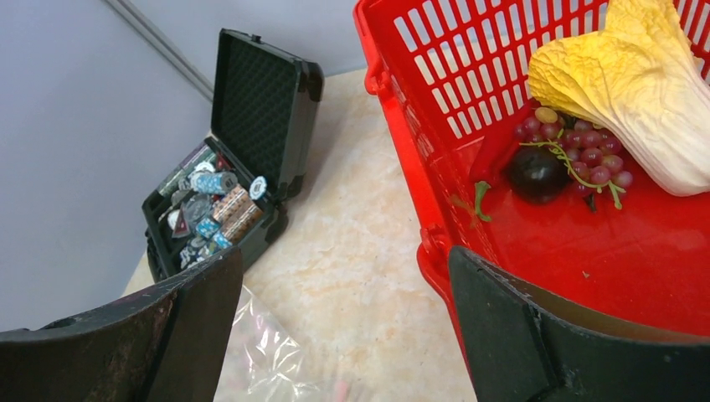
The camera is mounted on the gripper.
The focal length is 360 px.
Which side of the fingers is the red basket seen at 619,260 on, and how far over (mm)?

263 mm to the right

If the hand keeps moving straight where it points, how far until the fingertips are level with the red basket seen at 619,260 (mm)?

103 mm

